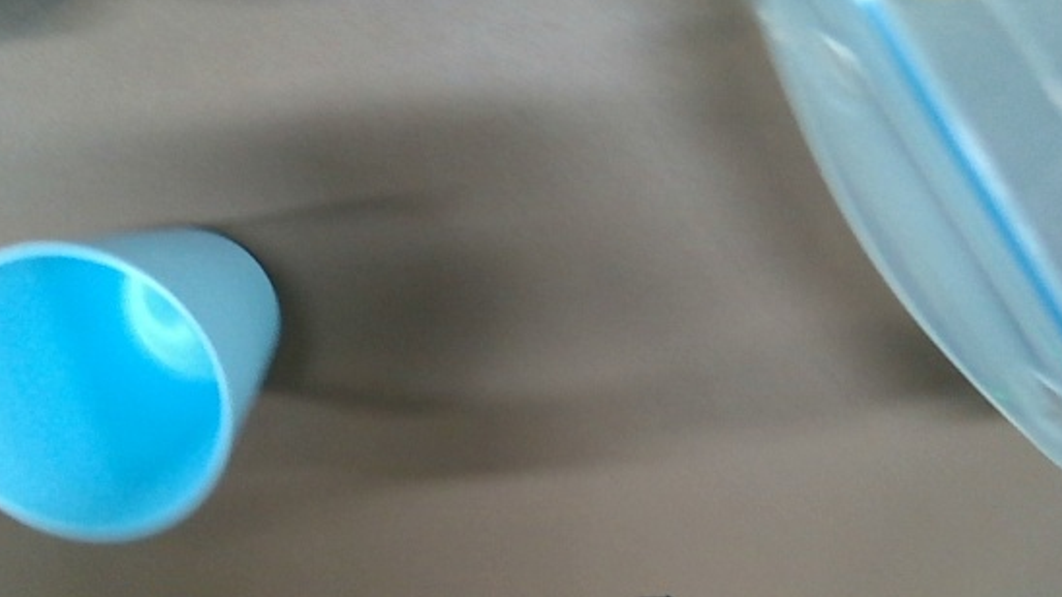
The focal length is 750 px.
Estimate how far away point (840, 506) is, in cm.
27.6
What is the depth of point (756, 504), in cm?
27.7
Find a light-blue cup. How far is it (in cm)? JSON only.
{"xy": [92, 373], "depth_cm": 24.1}
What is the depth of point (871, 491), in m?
0.27
